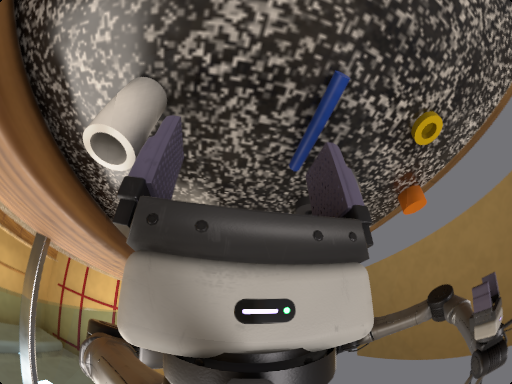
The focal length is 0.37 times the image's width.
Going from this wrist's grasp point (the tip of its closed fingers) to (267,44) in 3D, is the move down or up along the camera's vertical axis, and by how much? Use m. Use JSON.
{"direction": "up", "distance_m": 0.064}

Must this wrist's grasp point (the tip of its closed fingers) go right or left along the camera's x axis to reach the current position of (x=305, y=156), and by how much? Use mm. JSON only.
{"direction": "right", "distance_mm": 47}

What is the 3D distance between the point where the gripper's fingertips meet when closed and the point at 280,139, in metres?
0.047

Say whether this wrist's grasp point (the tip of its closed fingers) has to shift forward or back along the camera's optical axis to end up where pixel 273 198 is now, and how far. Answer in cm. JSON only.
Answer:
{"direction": "forward", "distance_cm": 11.6}

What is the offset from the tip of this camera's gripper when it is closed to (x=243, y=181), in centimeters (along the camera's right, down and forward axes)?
(-1.1, 1.8, 8.7)

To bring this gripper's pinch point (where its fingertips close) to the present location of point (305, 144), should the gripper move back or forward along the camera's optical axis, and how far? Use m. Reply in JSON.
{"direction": "forward", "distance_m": 0.028}

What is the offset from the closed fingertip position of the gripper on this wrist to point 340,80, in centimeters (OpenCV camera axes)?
(5.9, -4.5, -2.3)

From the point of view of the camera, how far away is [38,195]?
0.133 meters

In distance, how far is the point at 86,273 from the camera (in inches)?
134.38

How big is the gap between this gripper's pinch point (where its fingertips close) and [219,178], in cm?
9.2

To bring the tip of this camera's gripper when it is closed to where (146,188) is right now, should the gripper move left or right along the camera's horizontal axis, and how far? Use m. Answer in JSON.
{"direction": "left", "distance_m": 0.046}

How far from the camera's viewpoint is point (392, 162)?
0.182 meters

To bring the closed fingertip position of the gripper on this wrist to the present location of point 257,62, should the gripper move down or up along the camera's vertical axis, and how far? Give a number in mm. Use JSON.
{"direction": "up", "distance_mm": 56}

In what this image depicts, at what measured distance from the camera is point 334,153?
11.5 centimetres

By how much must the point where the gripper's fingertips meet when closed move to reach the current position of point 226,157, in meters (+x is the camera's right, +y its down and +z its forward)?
(-0.026, -0.004, 0.056)

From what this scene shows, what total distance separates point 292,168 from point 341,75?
3.87 inches

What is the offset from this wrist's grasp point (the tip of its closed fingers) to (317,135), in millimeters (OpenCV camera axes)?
(53, -16, 18)

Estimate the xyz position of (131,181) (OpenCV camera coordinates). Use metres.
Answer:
(-0.053, -0.005, 0.070)
